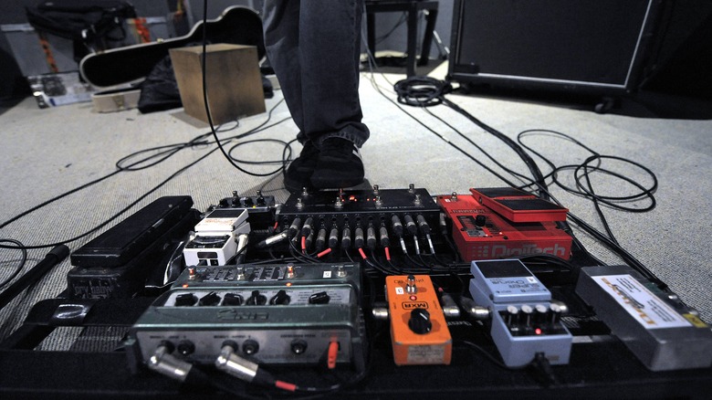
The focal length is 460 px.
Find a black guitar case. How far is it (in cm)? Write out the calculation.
Location: (156, 51)
Opposite edges: (81, 75), (260, 20)
Apparent size = √((260 - 81)² + (75 - 20)²) = 187 px
True size ≈ 84.7 cm
Distance = focal length · true size / apparent size = 460 · 84.7 / 187 = 208.4 cm
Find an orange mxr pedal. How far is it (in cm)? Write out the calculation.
Location: (417, 321)
Opposite edges: (403, 276), (429, 363)
Apparent size = √((429 - 403)² + (363 - 276)²) = 91 px
True size ≈ 9.4 cm
Distance = focal length · true size / apparent size = 460 · 9.4 / 91 = 47.5 cm
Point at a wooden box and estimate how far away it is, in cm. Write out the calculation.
Location: (219, 81)
Opposite edges: (171, 61), (264, 98)
Apparent size = √((264 - 171)² + (98 - 61)²) = 100 px
True size ≈ 34.4 cm
Distance = focal length · true size / apparent size = 460 · 34.4 / 100 = 158.2 cm
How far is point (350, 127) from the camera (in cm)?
87.4
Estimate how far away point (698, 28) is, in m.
1.59
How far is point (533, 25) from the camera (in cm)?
160.2
